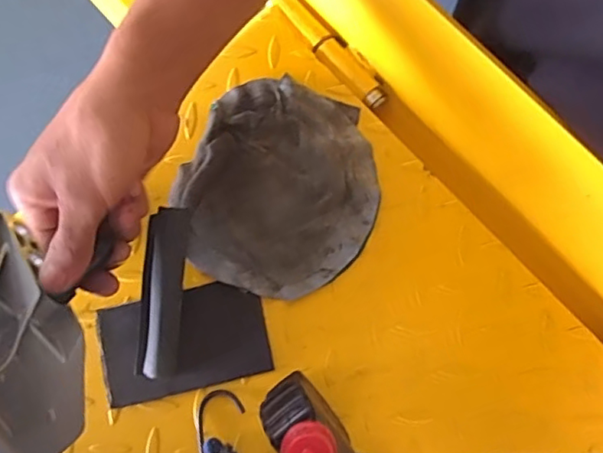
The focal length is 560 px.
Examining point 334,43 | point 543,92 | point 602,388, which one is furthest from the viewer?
point 334,43

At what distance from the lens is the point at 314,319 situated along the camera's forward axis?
15.60 inches

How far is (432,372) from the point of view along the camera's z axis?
38.9 centimetres

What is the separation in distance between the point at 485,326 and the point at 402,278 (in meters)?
0.066

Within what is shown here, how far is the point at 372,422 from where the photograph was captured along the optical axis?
0.385 meters

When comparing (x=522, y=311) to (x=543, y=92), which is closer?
(x=543, y=92)

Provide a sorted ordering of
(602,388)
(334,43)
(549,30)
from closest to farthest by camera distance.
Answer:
(549,30), (602,388), (334,43)

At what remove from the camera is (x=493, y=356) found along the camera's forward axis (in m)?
0.391

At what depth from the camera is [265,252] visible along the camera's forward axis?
396mm

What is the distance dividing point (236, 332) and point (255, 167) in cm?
12.0

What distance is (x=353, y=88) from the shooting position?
0.435 metres

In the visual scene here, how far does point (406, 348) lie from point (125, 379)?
0.641ft

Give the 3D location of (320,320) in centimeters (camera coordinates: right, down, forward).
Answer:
(1.3, 6.6, 39.6)

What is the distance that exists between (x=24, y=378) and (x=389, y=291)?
24.3 cm

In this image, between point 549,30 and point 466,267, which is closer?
point 549,30

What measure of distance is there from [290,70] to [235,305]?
18.6cm

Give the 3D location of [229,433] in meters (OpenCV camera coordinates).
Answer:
(-0.048, 0.140, 0.379)

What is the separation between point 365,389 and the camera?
0.388m

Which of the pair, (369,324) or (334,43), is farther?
(334,43)

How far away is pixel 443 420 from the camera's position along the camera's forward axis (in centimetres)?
38.4

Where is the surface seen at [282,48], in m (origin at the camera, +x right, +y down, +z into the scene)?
(-0.015, -0.140, 0.440)

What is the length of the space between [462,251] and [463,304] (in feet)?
0.127

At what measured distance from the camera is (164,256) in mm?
390
